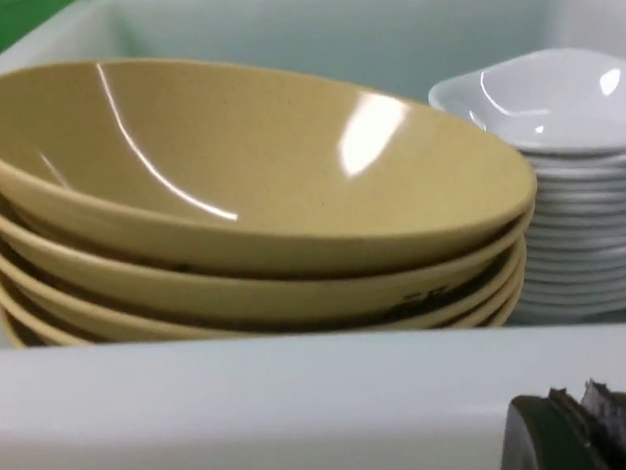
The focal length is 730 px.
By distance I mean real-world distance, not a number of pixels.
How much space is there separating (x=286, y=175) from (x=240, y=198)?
0.089 feet

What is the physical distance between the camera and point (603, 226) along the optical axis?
0.347 m

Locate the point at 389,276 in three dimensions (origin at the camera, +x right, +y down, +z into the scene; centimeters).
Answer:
(2.3, 1.2, 21.8)

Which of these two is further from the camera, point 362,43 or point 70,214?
point 362,43

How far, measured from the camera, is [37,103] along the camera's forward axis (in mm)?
318

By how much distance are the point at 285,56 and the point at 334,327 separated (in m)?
0.419

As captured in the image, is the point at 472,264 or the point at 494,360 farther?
the point at 472,264

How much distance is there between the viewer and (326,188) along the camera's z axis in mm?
374

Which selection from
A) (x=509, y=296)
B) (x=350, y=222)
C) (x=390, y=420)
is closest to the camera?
(x=390, y=420)

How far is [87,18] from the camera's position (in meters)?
0.541

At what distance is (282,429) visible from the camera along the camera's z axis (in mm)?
147

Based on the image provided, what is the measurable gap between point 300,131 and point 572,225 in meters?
0.143

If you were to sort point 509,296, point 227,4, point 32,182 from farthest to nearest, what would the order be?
point 227,4
point 509,296
point 32,182

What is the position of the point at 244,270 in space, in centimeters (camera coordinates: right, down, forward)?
(-2.0, 1.0, 21.0)

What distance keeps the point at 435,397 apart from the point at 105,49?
0.484 metres

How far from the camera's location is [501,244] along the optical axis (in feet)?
0.802

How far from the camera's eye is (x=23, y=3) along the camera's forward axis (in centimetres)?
63.0

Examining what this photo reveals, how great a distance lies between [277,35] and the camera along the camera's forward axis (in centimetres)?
59.9

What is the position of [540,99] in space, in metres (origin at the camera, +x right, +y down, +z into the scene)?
(0.128, -0.076, 0.421)

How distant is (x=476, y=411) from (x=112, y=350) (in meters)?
0.081

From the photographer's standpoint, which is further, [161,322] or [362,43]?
[362,43]

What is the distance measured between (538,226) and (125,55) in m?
0.382

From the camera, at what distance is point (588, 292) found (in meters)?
0.362
